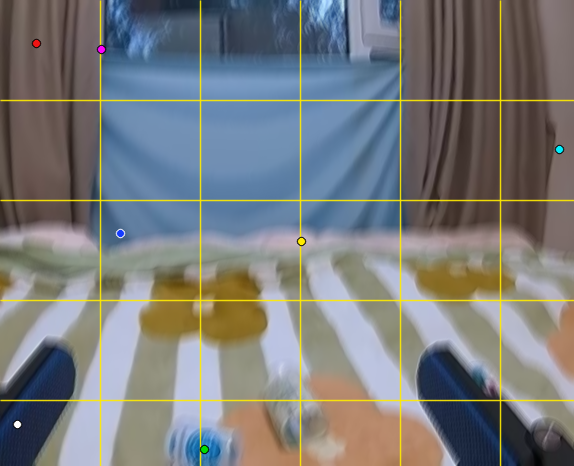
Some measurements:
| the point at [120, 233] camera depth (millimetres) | 1277 |
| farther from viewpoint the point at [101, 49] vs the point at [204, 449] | point at [101, 49] |
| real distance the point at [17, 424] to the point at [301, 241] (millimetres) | 1038 |
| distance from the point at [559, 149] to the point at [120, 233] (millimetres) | 1547 |
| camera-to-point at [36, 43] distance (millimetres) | 879 |
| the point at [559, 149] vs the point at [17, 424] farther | point at [559, 149] |
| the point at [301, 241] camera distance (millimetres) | 1099 |
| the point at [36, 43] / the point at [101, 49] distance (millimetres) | 200 |
